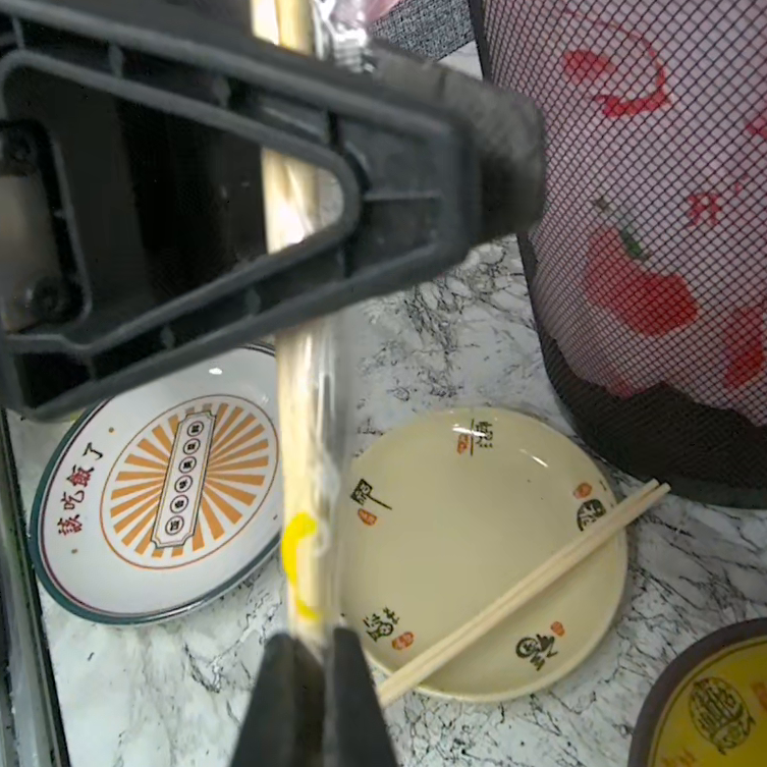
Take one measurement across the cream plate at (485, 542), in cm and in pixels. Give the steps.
True span ≈ 14.5 cm
Edges: (504, 408), (504, 701)
Span in the image = 701 - 408 = 293 px
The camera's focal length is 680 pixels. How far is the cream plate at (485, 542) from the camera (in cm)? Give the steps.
Distance from the camera = focal length · true span / span in the image = 680 · 14.5 / 293 = 33.7 cm
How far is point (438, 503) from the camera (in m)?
0.392
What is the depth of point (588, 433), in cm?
38.1
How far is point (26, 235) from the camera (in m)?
0.108
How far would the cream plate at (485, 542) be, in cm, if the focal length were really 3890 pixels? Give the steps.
Distance from the camera = focal length · true span / span in the image = 3890 · 14.5 / 293 = 192.5 cm
